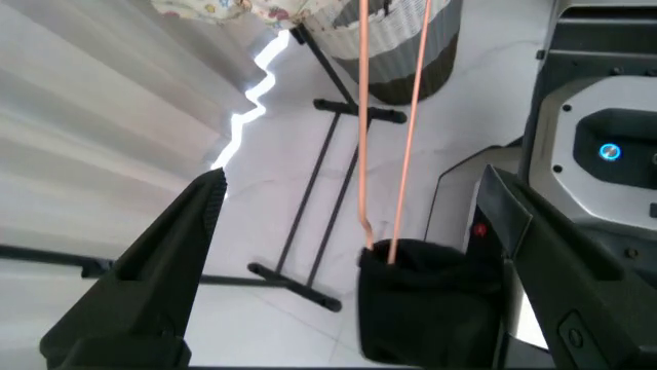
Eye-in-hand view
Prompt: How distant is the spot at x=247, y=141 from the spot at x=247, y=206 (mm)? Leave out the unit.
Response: 308

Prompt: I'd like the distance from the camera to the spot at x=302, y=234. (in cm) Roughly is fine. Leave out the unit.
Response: 130

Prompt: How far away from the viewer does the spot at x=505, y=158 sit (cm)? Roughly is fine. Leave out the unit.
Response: 86

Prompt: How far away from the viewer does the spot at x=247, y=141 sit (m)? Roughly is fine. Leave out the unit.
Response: 1.54

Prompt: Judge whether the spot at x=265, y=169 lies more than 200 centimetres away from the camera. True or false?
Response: False.

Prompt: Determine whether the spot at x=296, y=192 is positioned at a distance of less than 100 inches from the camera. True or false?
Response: True.

